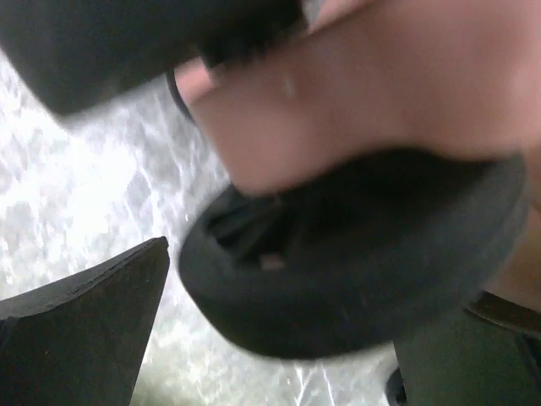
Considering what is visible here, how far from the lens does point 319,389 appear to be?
0.990 ft

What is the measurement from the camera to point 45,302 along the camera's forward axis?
0.085 meters

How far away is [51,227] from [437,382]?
8.52 inches

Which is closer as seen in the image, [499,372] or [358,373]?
[499,372]

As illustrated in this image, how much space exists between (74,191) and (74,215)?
0.015m

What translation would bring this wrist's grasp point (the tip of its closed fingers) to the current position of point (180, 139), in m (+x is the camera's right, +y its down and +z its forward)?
(-0.053, -0.056, 0.067)

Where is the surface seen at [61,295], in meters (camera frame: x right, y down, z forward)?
(-0.050, 0.022, 0.089)

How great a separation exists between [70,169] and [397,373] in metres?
0.297

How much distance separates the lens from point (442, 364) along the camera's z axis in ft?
0.287

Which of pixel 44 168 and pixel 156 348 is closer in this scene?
pixel 44 168

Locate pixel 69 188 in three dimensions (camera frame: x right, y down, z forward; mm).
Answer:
(-115, -8, 214)

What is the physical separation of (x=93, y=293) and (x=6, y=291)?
17.7 centimetres

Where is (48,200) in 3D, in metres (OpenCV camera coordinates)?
(-0.127, -0.002, 0.213)

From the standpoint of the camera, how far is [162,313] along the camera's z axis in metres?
0.251

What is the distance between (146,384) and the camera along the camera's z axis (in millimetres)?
267

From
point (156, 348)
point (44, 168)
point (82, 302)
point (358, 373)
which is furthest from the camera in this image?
point (358, 373)

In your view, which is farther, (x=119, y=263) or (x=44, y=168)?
(x=44, y=168)

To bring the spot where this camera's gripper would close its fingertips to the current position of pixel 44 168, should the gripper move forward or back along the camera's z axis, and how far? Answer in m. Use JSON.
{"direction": "forward", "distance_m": 0.058}

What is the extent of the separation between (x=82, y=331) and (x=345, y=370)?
26.1 centimetres

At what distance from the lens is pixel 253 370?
0.282 meters

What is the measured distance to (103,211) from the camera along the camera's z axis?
221 millimetres

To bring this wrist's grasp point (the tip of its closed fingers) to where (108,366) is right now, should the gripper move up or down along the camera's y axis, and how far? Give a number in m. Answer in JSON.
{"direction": "down", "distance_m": 0.028}

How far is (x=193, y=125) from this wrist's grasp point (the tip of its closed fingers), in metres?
0.102

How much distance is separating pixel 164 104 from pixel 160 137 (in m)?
0.019

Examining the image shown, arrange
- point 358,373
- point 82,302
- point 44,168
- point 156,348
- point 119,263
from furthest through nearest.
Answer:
point 358,373 → point 156,348 → point 44,168 → point 119,263 → point 82,302

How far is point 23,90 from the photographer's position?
19.4 cm

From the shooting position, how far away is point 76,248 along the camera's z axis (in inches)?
8.88
